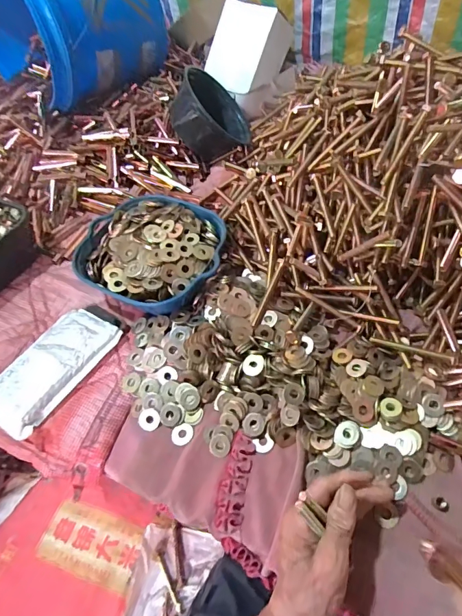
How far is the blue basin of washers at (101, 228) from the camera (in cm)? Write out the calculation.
Endpoints: (72, 256), (220, 256)
True size ≈ 21.6 cm
Size in the image = 220 - 72 = 148 px
Focal length ≈ 400 px
Distance from the camera = focal length * true size / size in the image = 400 * 21.6 / 148 = 58.4 cm
